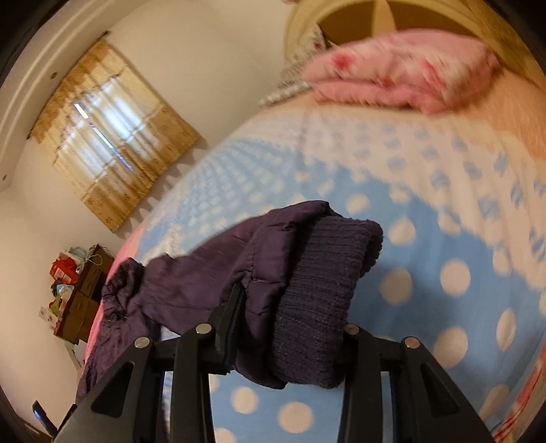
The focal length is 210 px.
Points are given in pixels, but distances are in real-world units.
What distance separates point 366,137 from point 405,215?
23.9 cm

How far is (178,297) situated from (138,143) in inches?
82.11

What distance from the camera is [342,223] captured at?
3.44 inches

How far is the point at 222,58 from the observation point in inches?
61.55

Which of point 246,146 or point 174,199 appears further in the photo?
point 174,199

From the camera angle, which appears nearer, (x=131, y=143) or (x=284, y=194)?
(x=284, y=194)

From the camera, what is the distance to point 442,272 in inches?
5.75

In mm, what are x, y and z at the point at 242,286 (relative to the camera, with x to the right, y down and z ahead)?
(-15, 25, 99)

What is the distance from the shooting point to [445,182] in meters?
0.198

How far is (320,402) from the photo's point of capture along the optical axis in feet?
0.446

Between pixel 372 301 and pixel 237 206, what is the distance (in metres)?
0.383

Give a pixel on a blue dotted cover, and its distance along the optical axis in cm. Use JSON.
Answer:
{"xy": [427, 290], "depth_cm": 14.6}

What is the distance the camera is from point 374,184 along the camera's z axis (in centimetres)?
27.9

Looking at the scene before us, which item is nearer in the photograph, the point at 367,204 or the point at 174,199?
the point at 367,204

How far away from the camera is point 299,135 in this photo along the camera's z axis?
22.28 inches

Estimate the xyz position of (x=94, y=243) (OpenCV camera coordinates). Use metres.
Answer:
(-2.261, 0.112, 1.942)

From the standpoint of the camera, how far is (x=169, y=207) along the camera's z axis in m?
0.993
